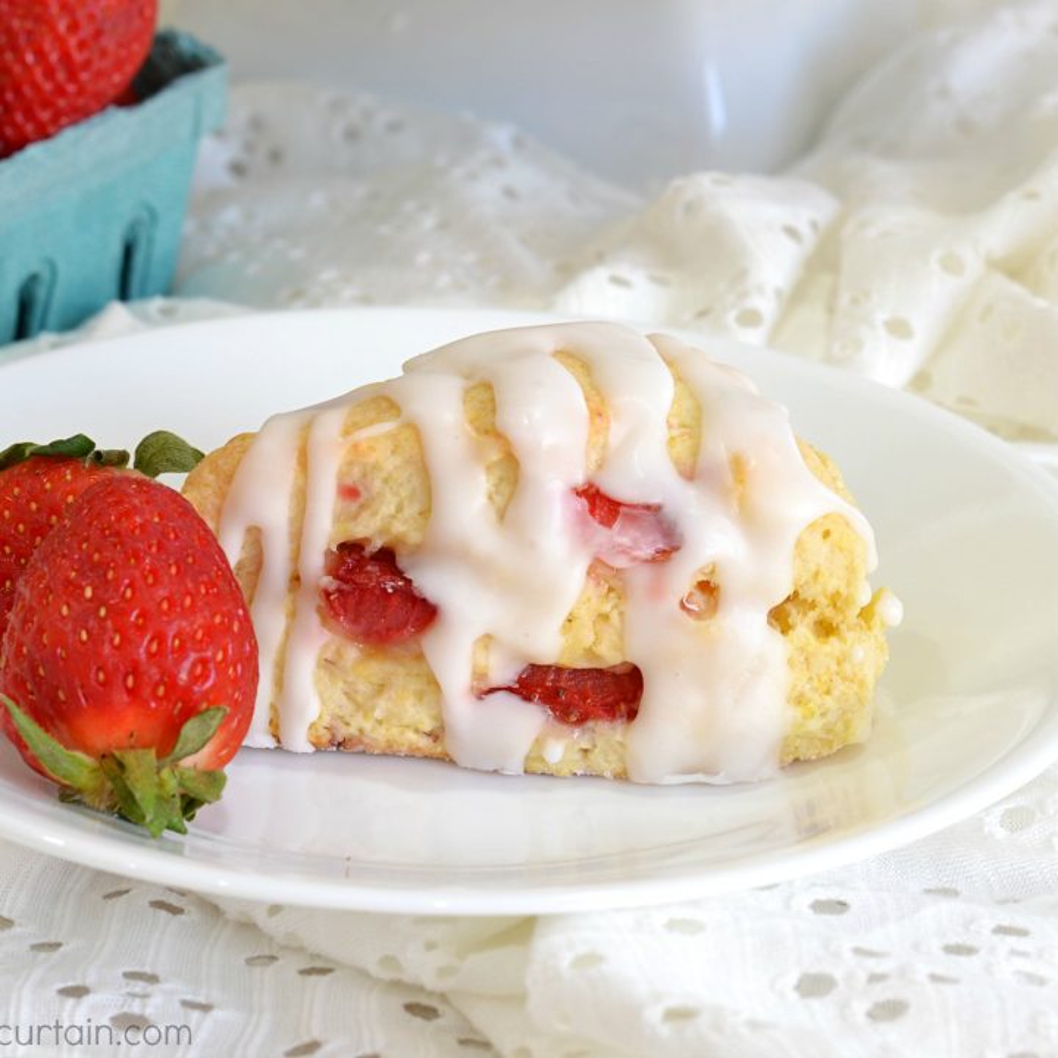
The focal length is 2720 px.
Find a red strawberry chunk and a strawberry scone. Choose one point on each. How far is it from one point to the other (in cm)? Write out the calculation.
Red strawberry chunk: pixel (581, 691), depth ≈ 39.1 cm
Strawberry scone: pixel (550, 565), depth ≈ 38.2 cm
Difference across the image ≈ 1.9 cm
Depth difference = 39.1 − 38.2 = 0.9 cm
Distance = √(difference across the image² + depth difference²) = √(1.9² + 0.9²) = 2.1 cm
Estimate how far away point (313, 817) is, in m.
0.375
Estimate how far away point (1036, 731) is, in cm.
37.5
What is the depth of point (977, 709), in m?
0.392
